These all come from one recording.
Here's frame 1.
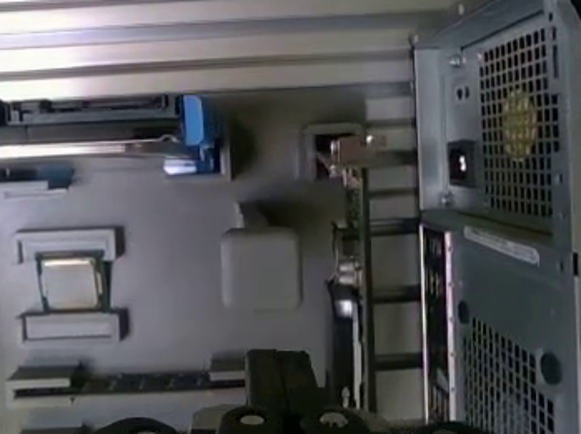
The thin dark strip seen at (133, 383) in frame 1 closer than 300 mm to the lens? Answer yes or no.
No
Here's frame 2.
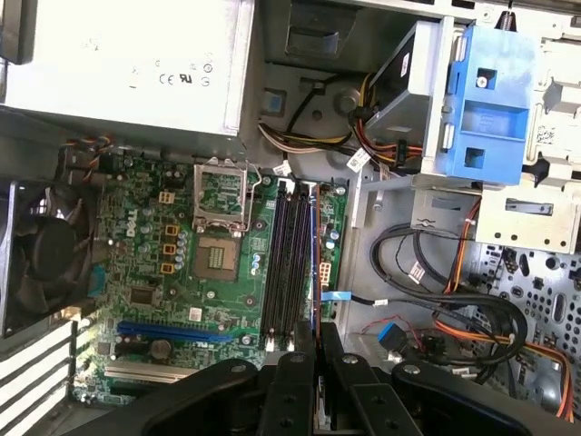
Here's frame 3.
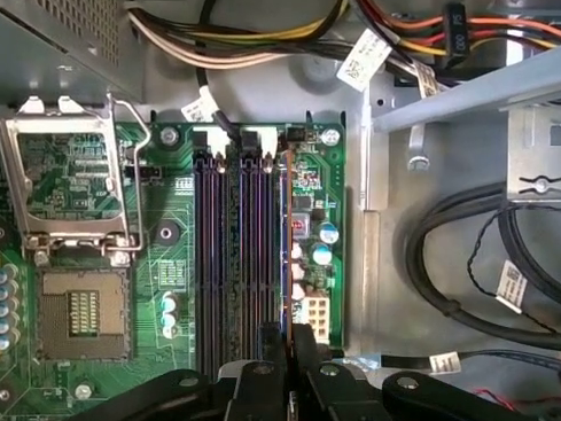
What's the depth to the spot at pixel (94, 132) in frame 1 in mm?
216 mm
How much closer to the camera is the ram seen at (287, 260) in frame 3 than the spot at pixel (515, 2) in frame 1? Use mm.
54 mm
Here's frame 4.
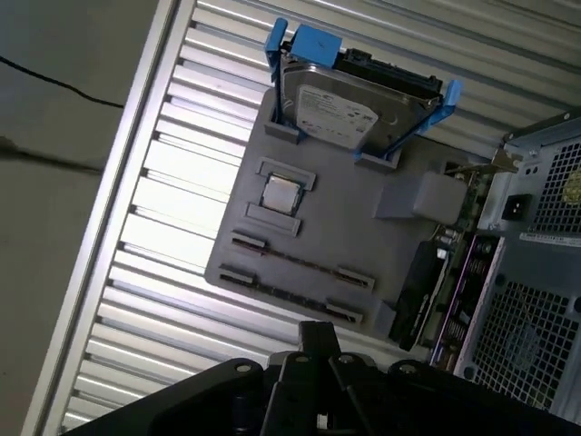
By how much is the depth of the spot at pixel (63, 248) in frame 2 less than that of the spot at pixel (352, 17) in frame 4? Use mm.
108 mm
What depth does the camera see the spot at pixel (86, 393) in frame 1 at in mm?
352 mm
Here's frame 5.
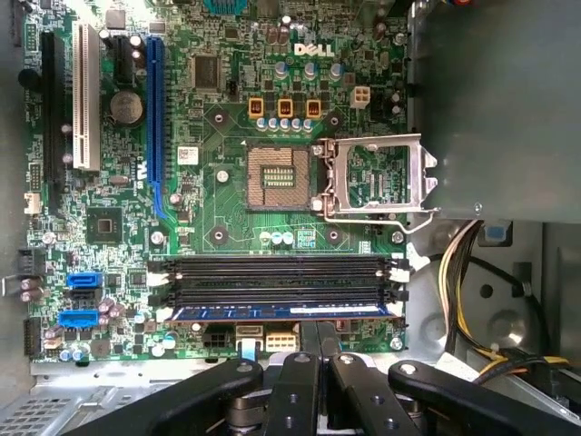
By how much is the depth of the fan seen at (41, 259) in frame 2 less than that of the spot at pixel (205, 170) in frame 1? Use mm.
111 mm
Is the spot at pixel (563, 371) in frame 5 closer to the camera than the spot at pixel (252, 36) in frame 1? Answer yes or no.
Yes
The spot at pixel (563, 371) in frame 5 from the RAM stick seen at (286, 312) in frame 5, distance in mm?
172 mm
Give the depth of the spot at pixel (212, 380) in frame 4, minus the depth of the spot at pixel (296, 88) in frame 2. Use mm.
-251 mm
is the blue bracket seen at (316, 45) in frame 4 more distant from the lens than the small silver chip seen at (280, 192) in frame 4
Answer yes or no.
No
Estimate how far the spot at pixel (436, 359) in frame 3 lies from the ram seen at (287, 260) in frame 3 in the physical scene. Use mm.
88 mm
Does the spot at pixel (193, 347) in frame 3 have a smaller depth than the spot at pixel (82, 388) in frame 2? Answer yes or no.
Yes
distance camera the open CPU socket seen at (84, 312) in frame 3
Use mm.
201 mm
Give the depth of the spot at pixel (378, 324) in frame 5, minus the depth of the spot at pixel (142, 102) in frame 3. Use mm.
38 mm
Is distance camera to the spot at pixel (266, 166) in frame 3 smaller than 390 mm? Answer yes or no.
Yes
